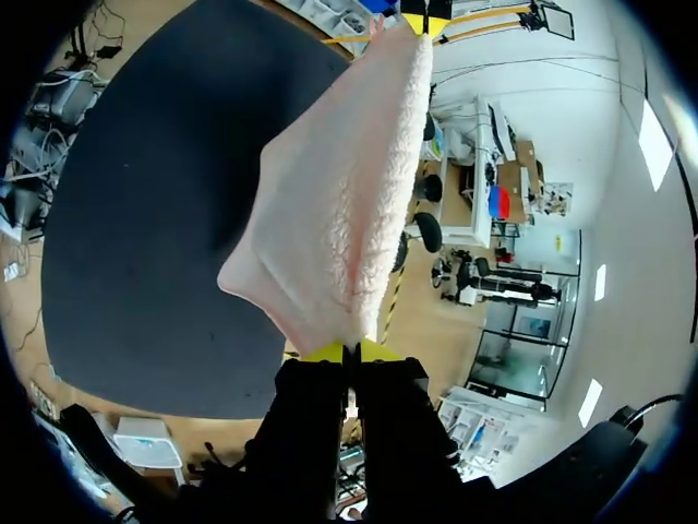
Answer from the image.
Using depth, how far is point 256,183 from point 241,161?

Approx. 6.6 cm

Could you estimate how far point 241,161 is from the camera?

Approx. 43.2 cm

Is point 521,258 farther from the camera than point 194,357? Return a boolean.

True

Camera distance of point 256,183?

Approx. 46.2 cm

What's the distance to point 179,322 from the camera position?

Approx. 37.0 cm

